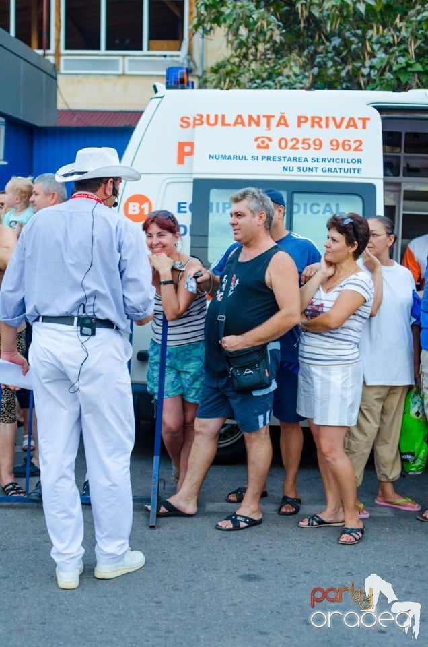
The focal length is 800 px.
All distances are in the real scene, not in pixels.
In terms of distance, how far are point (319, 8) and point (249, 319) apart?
7.00 metres

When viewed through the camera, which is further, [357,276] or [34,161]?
[34,161]

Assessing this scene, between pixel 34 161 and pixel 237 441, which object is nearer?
pixel 237 441

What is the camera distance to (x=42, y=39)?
1708 centimetres

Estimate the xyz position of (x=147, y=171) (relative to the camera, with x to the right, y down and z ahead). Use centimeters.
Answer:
(-46, -105, 557)

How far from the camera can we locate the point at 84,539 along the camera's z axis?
4.33 meters

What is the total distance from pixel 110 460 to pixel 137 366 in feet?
6.26

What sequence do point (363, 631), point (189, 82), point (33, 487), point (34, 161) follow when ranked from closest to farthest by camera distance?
point (363, 631)
point (33, 487)
point (189, 82)
point (34, 161)

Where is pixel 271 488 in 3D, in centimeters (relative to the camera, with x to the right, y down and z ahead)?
(39, 110, 538)

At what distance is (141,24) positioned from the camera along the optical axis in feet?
55.2

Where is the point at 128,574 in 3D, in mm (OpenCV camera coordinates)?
(-411, 1211, 3875)

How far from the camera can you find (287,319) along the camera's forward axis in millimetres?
4266

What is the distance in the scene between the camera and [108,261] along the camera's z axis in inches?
146

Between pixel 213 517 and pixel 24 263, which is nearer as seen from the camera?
pixel 24 263

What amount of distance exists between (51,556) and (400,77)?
773 cm

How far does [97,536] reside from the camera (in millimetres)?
3814

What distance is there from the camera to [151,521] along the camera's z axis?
4535mm

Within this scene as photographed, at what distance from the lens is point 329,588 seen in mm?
3730

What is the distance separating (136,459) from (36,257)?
260cm

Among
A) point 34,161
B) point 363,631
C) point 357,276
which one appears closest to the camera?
point 363,631

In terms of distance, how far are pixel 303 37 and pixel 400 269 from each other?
7.19 m

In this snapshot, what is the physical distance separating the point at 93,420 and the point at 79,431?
17cm

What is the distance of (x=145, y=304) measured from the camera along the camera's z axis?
3.87 m
